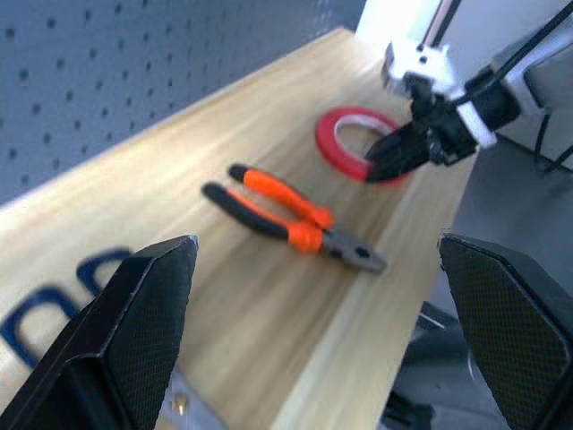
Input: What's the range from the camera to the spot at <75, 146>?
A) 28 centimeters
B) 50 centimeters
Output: A
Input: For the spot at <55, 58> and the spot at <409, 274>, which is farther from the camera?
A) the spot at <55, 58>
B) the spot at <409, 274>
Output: B
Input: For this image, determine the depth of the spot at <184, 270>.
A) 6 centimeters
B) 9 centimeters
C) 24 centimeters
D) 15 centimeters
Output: B
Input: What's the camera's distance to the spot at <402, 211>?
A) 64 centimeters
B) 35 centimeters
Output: B
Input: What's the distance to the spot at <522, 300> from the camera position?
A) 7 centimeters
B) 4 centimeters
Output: A
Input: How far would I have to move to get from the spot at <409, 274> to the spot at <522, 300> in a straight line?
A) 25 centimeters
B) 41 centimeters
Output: A
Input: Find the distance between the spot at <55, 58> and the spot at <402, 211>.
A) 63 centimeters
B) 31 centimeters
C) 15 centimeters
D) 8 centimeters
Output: B
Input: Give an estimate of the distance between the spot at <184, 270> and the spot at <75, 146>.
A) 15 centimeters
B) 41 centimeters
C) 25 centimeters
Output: C
